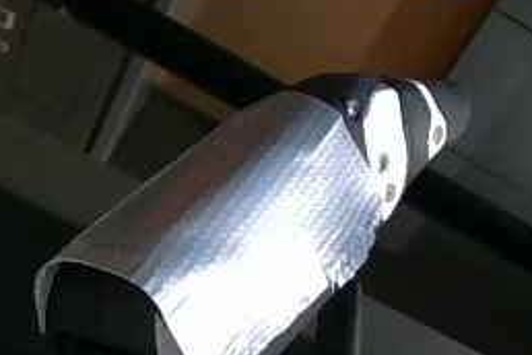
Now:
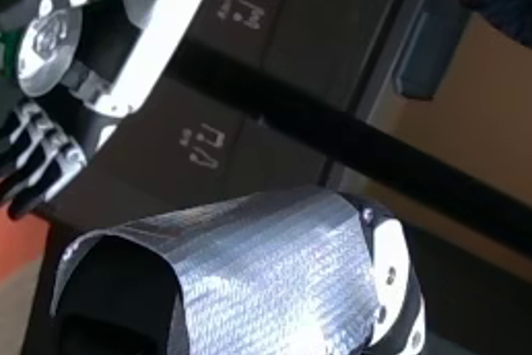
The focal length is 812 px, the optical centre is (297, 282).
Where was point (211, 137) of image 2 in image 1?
[0, 17]
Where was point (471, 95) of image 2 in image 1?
out of view
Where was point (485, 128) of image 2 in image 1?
[287, 25]
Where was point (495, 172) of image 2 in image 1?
[296, 69]
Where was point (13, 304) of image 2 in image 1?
out of view
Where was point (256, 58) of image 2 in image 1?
out of view
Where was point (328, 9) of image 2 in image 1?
out of view
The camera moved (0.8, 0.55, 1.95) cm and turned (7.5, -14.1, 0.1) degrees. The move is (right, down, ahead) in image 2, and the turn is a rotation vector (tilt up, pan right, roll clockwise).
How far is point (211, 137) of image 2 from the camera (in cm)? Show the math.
Match in image 1: (0, 17)
Lens distortion: small
With the camera's turn undone = (0, 17) rotated by (-7.5, 14.1, -0.1) degrees = (217, 142)
Parallax in x = 217 - 211 = 6 px, too small to triangulate
Depth by eye ≈ 215.8 cm
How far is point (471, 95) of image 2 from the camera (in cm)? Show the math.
Match in image 1: out of view, so can't triangulate
Depth by eye ≈ 217.8 cm
